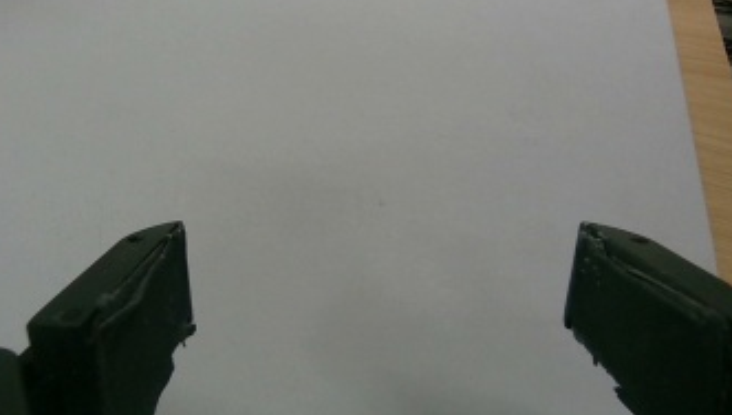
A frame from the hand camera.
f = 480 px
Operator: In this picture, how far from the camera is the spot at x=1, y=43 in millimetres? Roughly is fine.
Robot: Approximately 224 mm.
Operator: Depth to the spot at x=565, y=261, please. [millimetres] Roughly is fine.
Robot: 174 mm from the camera.
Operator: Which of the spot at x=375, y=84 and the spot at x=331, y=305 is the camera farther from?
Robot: My answer is the spot at x=375, y=84.
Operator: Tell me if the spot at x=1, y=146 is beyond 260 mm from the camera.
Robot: nope
